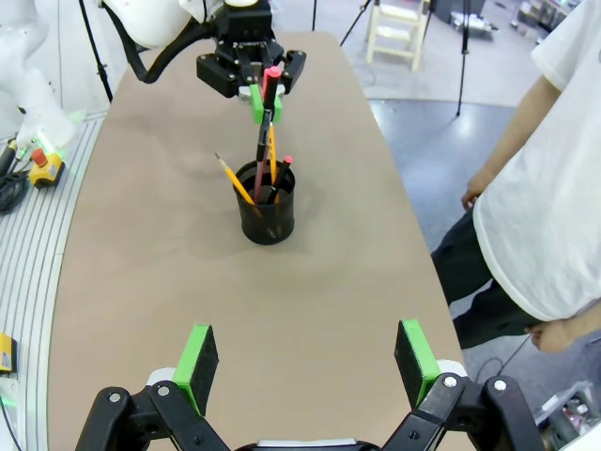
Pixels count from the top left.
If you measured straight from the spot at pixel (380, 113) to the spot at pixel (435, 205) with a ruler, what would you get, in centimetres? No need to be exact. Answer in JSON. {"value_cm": 81}
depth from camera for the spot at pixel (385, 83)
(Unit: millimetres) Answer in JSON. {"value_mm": 2394}
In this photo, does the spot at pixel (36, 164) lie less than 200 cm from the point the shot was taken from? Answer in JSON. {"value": true}
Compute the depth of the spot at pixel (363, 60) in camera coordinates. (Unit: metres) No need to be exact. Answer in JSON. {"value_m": 2.55}
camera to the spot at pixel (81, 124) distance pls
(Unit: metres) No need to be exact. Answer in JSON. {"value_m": 0.87}
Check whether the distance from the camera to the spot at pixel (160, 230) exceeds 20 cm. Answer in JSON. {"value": true}
